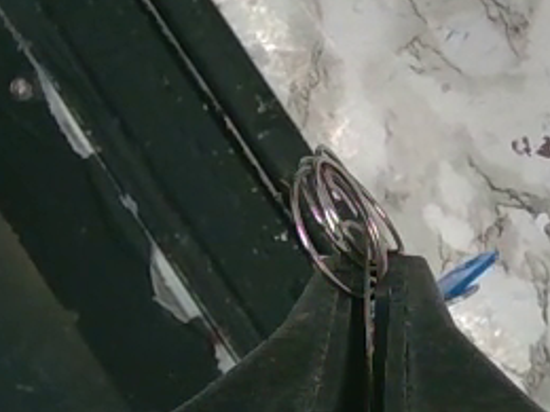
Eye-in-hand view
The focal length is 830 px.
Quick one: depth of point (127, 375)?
approx. 44.6 centimeters

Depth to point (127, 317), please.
approx. 44.2 centimeters

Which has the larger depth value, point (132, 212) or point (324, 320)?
point (132, 212)

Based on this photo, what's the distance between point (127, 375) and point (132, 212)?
approx. 8.4 centimeters

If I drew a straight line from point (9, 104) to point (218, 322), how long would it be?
approx. 15.6 centimeters

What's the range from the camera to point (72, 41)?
approx. 43.7 centimeters

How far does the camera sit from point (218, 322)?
approx. 42.8 centimeters

